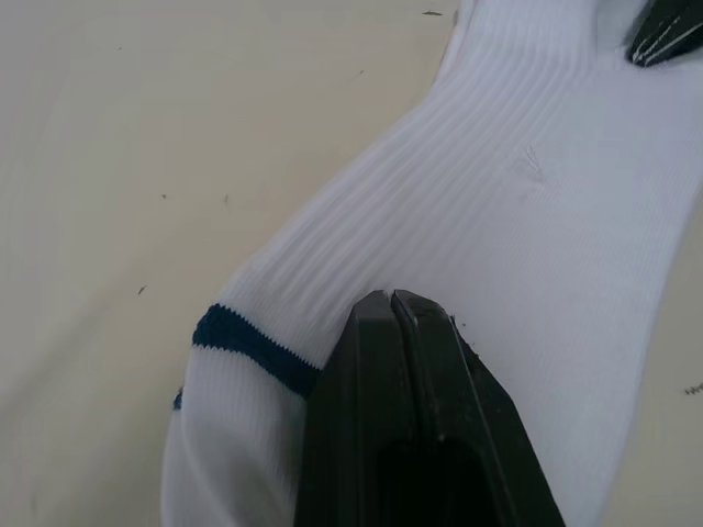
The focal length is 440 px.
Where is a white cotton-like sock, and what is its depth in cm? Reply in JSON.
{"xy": [525, 202], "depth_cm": 11.1}
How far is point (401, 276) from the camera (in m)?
0.098
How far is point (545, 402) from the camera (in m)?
0.091
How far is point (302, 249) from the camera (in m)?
0.094
